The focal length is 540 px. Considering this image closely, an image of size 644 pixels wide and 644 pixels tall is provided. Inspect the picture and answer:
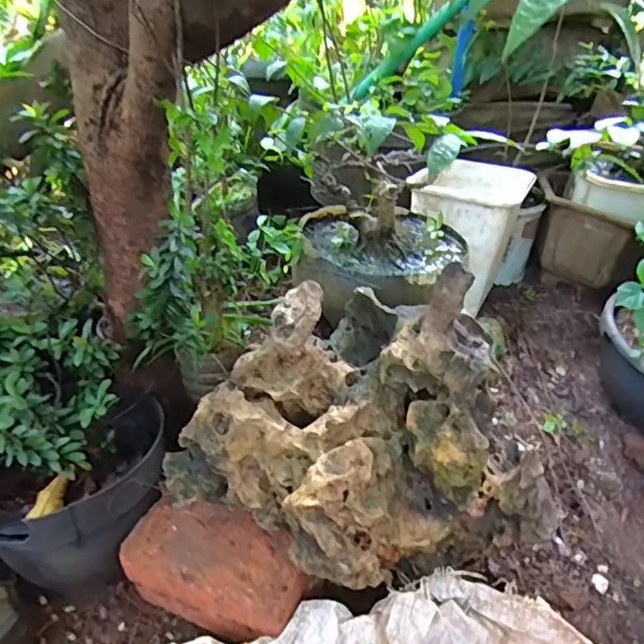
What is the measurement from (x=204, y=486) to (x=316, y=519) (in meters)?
0.13

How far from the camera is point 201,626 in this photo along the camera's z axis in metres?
0.60

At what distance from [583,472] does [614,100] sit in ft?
2.39

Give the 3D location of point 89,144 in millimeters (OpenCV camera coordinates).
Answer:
(-231, -176, 535)

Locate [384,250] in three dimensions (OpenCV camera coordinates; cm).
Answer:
(8.3, -9.5, 71.1)

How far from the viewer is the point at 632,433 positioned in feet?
2.78

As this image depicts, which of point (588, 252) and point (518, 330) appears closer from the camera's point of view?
point (518, 330)

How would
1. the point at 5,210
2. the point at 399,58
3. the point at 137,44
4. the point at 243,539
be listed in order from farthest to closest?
the point at 399,58 > the point at 243,539 > the point at 5,210 > the point at 137,44

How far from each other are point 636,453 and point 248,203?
84.7 centimetres

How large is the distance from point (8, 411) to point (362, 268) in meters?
0.42

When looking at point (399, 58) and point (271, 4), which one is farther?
point (399, 58)

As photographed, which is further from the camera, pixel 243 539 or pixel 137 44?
pixel 243 539

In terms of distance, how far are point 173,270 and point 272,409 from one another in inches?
6.75

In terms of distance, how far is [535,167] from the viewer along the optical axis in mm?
1197

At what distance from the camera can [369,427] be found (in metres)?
0.56

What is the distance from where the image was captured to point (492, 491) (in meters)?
0.56

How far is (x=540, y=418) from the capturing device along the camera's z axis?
85.2 cm

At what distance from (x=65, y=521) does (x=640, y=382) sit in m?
0.79

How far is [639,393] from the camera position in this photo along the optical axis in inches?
32.40

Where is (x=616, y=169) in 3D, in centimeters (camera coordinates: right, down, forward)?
(60.6, -31.4, 111.2)

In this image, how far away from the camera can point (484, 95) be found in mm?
1200

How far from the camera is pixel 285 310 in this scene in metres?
0.53

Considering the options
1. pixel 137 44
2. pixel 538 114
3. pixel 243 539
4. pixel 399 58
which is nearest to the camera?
pixel 137 44
